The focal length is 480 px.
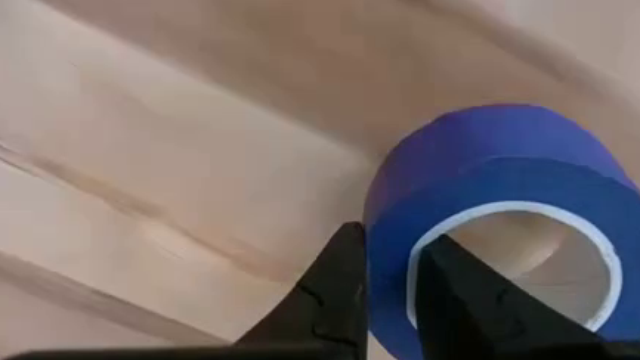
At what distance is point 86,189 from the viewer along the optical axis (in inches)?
6.19

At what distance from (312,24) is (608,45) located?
0.236 ft

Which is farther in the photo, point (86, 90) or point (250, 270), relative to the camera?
point (250, 270)

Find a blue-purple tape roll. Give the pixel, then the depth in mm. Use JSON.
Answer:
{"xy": [518, 226], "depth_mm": 127}

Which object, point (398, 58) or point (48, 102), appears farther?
point (48, 102)

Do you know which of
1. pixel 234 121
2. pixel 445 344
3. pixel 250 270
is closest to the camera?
pixel 445 344

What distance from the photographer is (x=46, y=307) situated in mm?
193

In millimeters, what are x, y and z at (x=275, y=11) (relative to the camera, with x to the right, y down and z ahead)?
(-11, -42, 118)

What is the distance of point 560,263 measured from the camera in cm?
11.8

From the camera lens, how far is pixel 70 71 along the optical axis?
0.445 ft

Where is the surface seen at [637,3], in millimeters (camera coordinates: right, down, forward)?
(73, -41, 103)

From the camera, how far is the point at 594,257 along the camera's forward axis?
100 millimetres

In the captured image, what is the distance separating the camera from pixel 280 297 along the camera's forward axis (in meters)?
0.171

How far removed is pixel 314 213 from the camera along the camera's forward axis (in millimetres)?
150

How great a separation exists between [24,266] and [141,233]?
5.3 centimetres

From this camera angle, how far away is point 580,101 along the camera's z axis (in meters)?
0.118

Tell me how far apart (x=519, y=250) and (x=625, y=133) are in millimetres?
42

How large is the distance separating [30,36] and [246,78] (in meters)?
0.060
